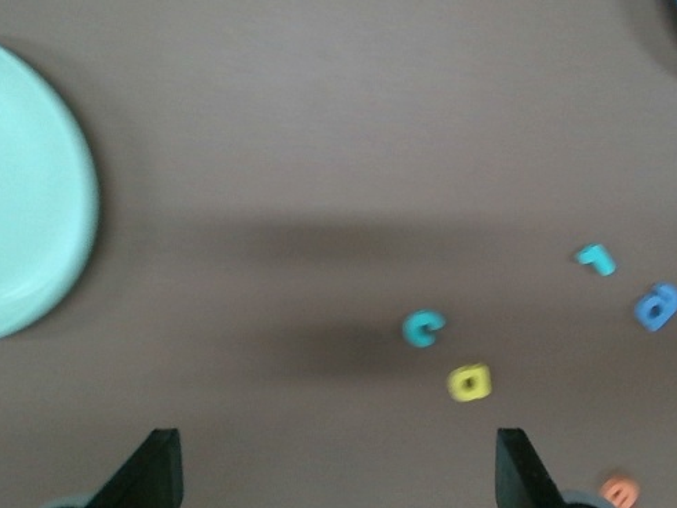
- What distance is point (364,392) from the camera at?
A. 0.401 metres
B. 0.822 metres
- A
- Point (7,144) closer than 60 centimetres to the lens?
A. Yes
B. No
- A
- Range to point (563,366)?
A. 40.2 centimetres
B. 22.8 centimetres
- A
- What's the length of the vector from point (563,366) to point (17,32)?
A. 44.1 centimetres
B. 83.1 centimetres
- A
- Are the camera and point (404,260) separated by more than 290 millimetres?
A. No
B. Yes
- B
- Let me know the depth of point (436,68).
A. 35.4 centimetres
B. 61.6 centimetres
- A
